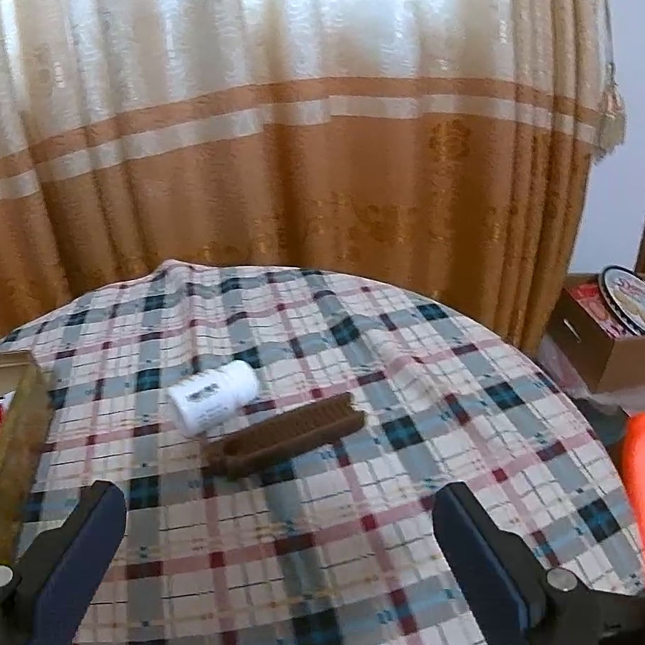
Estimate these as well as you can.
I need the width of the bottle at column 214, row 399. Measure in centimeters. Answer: 3.4
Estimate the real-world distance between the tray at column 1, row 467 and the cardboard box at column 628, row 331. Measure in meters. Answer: 1.034
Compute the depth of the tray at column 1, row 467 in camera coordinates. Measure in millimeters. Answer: 220
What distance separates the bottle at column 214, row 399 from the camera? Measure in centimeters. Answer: 26.8
